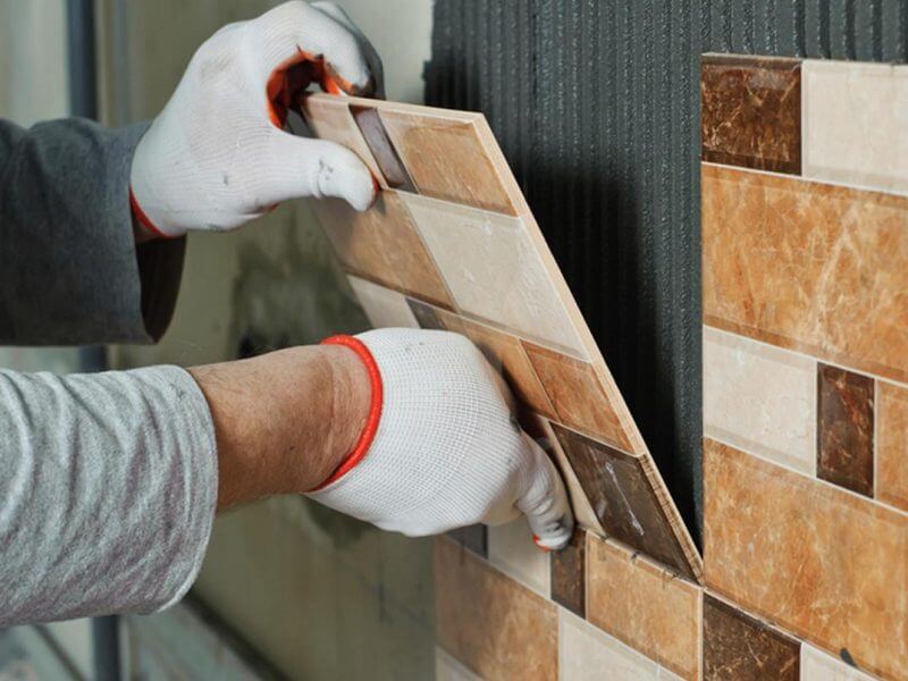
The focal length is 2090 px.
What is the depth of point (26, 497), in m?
0.957
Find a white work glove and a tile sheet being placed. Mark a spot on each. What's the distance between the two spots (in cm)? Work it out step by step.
White work glove: at (444, 445), depth ≈ 108.7 cm
Tile sheet being placed: at (492, 299), depth ≈ 109.9 cm
Offset across the image ≈ 8.0 cm
Depth offset = 109.9 − 108.7 = 1.2 cm
Distance = √(offset across the image² + depth offset²) = √(8.0² + 1.2²) = 8.1 cm
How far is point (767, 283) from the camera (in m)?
0.966
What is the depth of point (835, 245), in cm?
91.9
